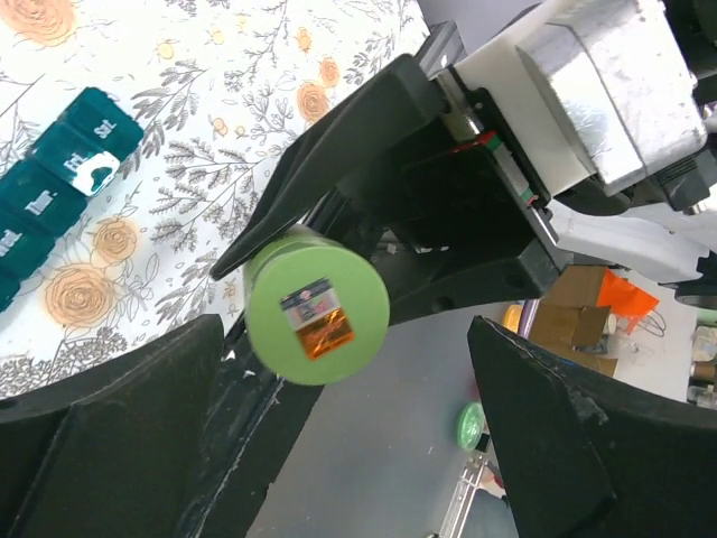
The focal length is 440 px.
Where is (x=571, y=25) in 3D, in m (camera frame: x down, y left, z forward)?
(-0.055, -0.049, 0.096)

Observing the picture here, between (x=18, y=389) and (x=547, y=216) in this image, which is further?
(x=18, y=389)

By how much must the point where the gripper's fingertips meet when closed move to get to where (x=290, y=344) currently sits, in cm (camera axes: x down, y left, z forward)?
(0.6, 1.9, 0.0)

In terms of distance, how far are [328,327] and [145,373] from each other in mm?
68

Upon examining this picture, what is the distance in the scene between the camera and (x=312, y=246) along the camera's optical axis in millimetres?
149

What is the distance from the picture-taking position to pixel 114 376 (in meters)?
0.091

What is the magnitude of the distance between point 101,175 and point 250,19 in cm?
19.2

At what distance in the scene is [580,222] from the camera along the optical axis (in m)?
0.372

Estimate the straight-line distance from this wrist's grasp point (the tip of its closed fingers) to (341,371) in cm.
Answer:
1.8

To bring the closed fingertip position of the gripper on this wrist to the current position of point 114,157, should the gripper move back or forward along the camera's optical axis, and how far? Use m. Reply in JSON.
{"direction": "forward", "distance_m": 0.110}

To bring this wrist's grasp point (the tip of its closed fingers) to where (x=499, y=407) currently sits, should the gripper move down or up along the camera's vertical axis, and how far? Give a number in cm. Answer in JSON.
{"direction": "down", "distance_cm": 1.8}

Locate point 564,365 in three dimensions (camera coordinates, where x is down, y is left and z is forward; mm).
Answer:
(21, -48, 97)

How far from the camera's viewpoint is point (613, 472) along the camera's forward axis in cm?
6.6

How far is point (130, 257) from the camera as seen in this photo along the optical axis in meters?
0.299

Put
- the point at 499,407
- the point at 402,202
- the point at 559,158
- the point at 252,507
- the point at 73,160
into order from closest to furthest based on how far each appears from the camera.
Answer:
the point at 499,407 → the point at 559,158 → the point at 402,202 → the point at 73,160 → the point at 252,507

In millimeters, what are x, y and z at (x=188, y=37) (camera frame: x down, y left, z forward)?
(-172, 118, 319)

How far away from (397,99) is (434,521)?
67.2 cm

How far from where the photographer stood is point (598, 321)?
200.3 cm

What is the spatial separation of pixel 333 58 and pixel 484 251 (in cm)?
33.3

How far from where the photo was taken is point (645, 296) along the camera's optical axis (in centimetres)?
207.8

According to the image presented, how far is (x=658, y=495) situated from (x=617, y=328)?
2382 mm

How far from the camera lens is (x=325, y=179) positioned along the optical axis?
167 millimetres

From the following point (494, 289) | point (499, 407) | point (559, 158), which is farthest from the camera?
point (494, 289)

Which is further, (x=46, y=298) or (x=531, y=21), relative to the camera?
(x=46, y=298)

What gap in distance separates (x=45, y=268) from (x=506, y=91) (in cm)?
27.0

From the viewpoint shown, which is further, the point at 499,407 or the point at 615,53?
the point at 499,407

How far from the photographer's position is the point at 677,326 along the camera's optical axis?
2.097 m
